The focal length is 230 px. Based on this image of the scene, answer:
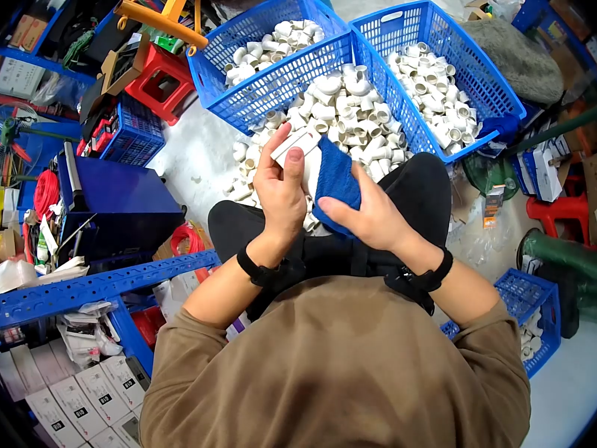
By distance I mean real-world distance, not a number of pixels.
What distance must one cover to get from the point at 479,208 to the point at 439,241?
2.934 ft

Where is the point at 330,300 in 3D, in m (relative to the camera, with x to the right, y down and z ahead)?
(0.055, 0.132, 0.379)

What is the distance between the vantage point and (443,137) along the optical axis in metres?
0.80

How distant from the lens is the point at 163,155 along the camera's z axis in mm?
1382

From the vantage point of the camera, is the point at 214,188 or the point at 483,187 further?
the point at 214,188

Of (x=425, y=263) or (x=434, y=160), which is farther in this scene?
(x=434, y=160)

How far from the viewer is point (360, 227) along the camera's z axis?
10.20 inches

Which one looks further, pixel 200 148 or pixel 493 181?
pixel 200 148

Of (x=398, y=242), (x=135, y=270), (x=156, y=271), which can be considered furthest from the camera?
(x=156, y=271)

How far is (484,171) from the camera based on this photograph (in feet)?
2.99

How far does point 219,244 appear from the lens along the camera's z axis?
633mm

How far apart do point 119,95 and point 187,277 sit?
51.79 inches

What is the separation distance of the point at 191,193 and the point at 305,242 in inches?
41.89

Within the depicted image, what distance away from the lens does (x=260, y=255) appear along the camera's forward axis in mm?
320

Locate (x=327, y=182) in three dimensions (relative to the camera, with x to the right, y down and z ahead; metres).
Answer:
(0.034, -0.049, 0.267)

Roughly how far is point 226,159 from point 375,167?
2.669ft

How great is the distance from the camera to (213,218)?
670mm

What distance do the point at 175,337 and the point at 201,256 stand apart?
72.4 cm

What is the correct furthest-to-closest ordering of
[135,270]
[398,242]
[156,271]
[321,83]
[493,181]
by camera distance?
[493,181], [321,83], [156,271], [135,270], [398,242]

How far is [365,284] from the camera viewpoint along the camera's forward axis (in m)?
0.40

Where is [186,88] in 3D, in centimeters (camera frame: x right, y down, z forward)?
(-71.6, -86.1, 115.7)

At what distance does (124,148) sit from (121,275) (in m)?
1.07

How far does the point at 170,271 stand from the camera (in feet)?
2.48
